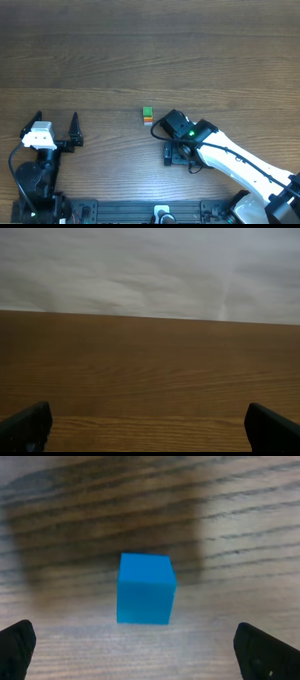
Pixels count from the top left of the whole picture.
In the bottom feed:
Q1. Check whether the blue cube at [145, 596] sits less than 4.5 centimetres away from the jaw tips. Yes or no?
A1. yes

